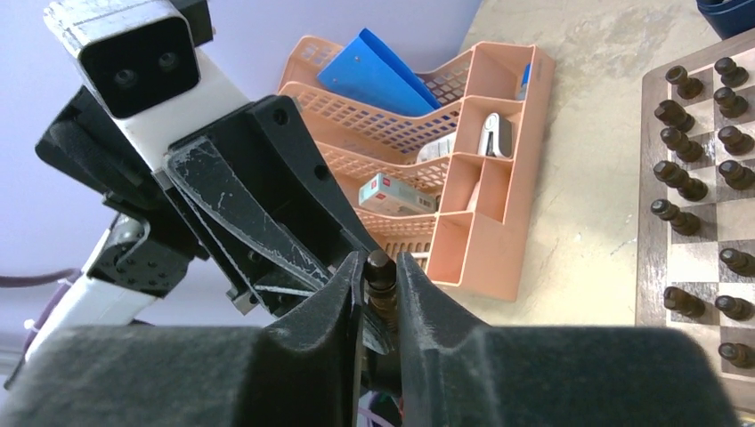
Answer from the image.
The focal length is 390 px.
The approach depth from the fingertips to the board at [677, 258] is about 0.081 m.
The approach depth from the fingertips to the dark brown pawn at [687, 150] is about 0.150 m.
To bring the tool in line with the board, nudge it right.
The lateral shift required before the jaws line up with the dark brown pawn at [687, 150] is 0.242 m to the right.
